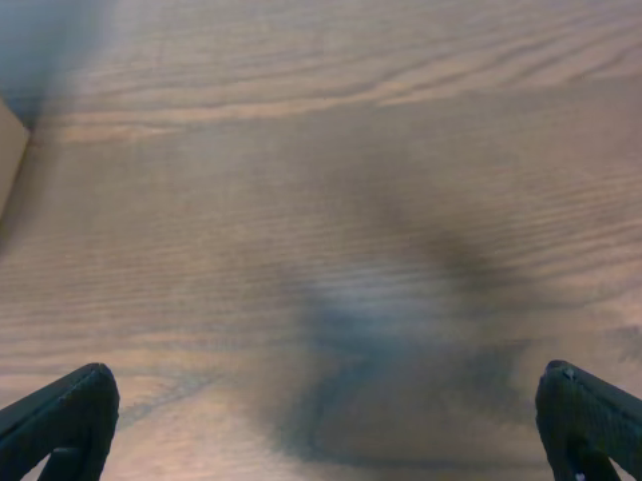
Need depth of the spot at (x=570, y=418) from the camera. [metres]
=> 0.081 m.
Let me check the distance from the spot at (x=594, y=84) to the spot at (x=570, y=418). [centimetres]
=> 30.7 cm.
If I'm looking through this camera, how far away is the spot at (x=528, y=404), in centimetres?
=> 20.4 cm.
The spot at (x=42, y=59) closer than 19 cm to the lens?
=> No.
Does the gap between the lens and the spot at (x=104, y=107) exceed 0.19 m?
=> Yes.
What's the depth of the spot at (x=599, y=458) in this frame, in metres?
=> 0.079 m.
